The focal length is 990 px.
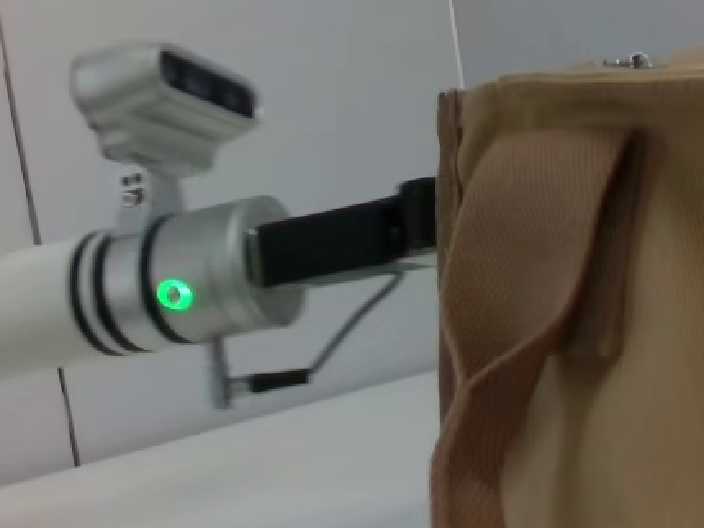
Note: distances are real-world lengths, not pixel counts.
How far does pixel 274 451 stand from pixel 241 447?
0.04m

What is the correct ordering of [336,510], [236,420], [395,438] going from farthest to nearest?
[236,420] > [395,438] > [336,510]

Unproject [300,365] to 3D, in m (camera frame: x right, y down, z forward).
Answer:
(-0.047, 0.094, 0.924)

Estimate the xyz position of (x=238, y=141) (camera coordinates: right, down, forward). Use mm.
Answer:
(-101, -110, 888)

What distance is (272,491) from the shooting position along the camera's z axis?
685 mm

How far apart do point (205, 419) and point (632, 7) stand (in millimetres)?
502

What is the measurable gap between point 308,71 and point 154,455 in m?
0.36

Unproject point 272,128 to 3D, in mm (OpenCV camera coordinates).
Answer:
(-72, -123, 898)

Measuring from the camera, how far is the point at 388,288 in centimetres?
93.7

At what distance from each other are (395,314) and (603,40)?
331 mm

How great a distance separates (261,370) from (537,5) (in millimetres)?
407

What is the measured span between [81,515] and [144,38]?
39.2 centimetres

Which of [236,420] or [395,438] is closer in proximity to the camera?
[395,438]

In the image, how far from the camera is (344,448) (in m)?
0.76

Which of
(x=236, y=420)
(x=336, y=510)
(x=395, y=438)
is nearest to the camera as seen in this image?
(x=336, y=510)

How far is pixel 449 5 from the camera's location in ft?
3.11

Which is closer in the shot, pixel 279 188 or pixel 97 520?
pixel 97 520

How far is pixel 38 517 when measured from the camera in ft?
2.36

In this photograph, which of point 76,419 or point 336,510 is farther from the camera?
point 76,419

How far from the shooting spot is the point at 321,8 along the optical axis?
90.6 cm

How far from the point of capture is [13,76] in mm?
820

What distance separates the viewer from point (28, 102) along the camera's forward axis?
32.51 inches

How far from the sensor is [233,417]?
898 mm
